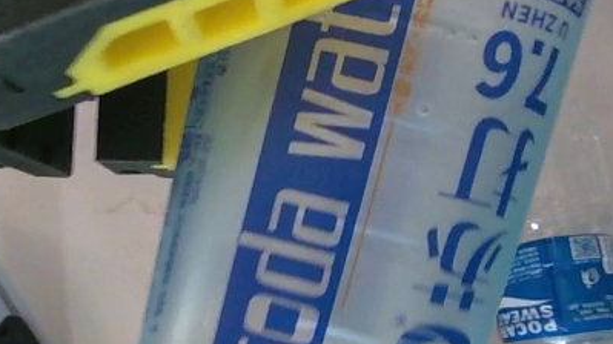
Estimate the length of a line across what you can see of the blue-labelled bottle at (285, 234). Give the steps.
True span ≈ 5.4 cm
Edges: (170, 199), (497, 299)
Apparent span = √((497 - 170)² + (299 - 199)²) = 342 px
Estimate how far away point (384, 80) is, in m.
0.084
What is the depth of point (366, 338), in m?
0.088
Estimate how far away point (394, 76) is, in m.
0.084
